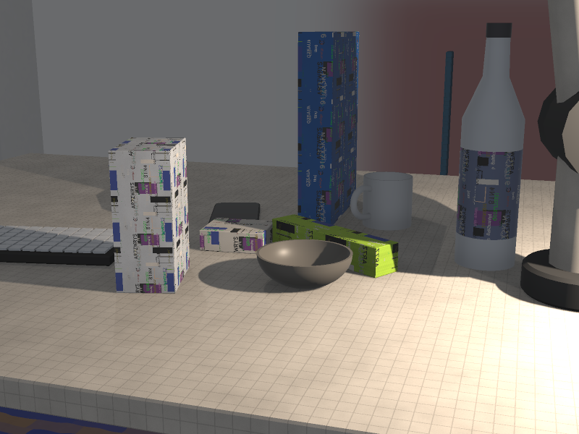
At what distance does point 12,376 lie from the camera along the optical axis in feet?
2.19

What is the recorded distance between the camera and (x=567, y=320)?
2.598ft

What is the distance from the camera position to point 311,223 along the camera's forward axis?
1031 millimetres

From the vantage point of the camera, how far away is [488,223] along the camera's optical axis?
941mm

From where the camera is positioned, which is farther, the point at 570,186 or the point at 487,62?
the point at 487,62

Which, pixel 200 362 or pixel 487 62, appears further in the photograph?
pixel 487 62

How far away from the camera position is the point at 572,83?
795 mm

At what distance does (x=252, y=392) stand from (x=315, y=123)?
0.57 metres

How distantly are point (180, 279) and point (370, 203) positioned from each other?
1.187 ft

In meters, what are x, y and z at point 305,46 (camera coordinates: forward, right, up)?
(1.104, 0.023, 0.247)

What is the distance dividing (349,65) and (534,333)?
1.973 ft

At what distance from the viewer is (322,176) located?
3.748 ft

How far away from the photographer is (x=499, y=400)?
2.044 feet

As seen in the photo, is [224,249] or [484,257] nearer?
[484,257]

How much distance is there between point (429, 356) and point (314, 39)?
1.831 feet

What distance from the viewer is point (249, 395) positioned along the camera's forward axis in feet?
2.07

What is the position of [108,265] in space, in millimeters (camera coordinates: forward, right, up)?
(972, -230, -61)
